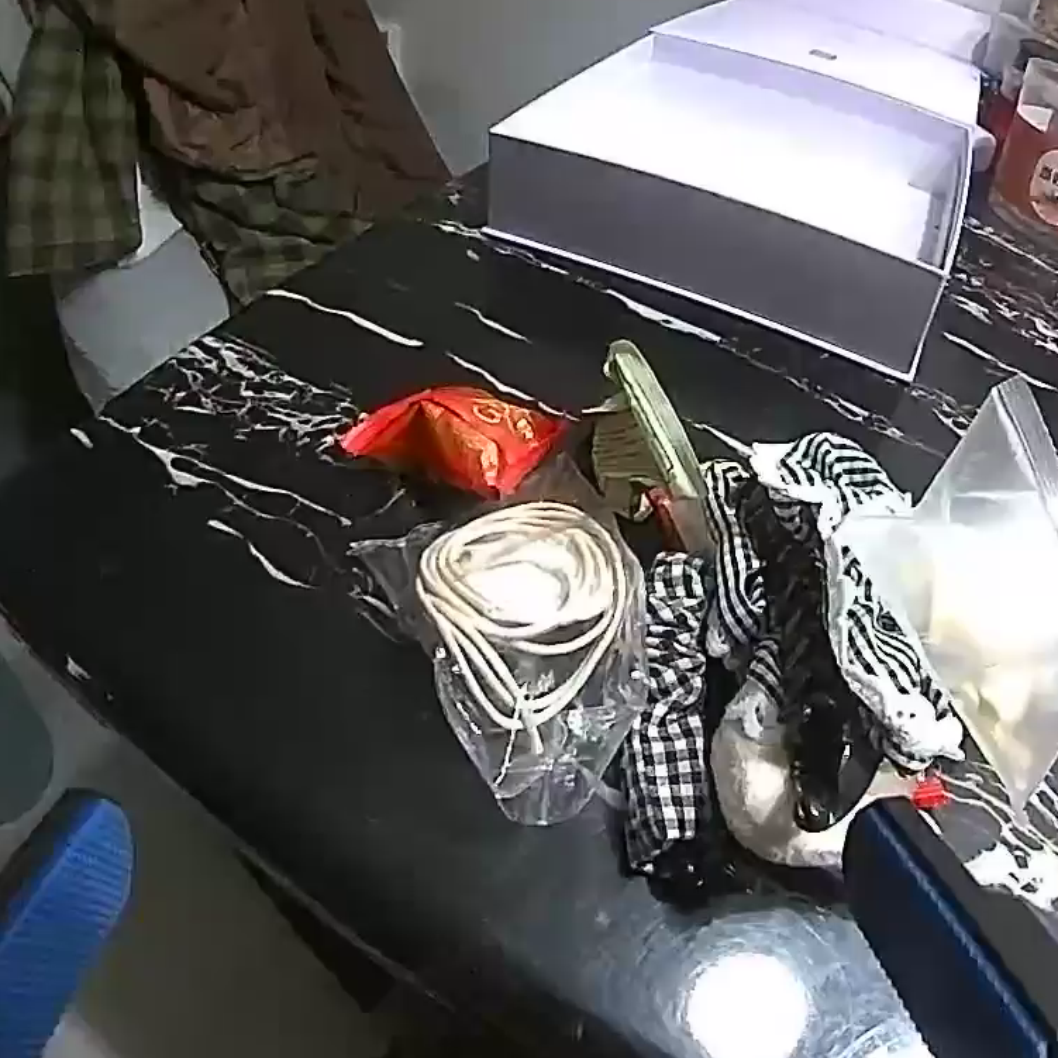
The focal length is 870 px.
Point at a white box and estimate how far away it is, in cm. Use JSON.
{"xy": [775, 161], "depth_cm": 48.5}
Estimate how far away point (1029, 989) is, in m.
0.06
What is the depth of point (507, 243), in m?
0.42
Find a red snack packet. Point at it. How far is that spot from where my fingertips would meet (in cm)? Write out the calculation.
Where the fingertips would meet: pixel (478, 771), depth ≈ 13.1 cm
Red snack packet: pixel (478, 441), depth ≈ 28.4 cm
Ahead = object depth − fingertip depth = 28.4 − 13.1 = 15.3 cm
Right of the fingertips ≈ 0.0 cm
Down from the fingertips ≈ -6.9 cm
Total distance = √(ahead² + right² + down²) = √(15.3² + 0.0² + (-6.9)²) = 16.8 cm
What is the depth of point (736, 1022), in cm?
19.3
